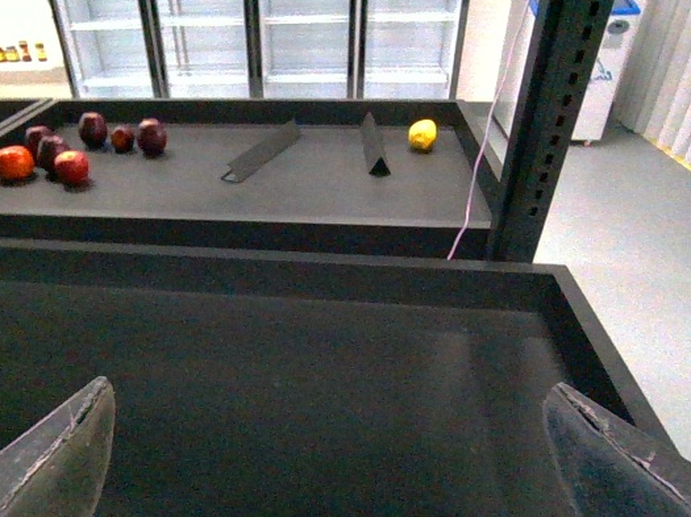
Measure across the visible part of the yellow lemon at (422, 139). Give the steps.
Physical size ≈ 8.3 cm
Endpoints: (422, 119), (422, 153)
Apparent size = 153 - 119 = 34 px
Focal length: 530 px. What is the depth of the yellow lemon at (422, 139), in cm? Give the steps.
Depth = focal length * physical size / apparent size = 530 * 8.3 / 34 = 129.4 cm
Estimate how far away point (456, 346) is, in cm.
71.5
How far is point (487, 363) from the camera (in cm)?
68.8
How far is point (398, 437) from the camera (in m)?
0.59
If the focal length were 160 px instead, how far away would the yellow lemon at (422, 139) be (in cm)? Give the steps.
Depth = focal length * physical size / apparent size = 160 * 8.3 / 34 = 39.1 cm
